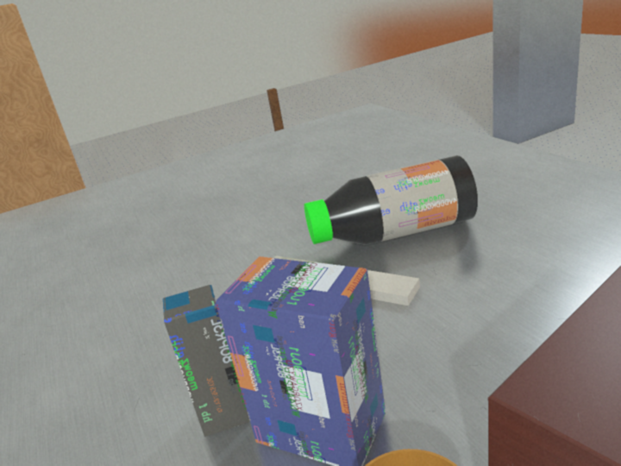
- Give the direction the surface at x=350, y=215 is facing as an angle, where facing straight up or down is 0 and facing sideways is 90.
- 68 deg.
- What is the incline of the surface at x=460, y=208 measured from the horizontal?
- 81 deg.
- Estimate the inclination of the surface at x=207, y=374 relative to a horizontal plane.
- 90 deg.
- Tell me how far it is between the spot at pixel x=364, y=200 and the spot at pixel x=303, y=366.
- 7.0 inches.
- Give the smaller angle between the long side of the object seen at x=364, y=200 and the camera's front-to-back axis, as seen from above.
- 83 deg.
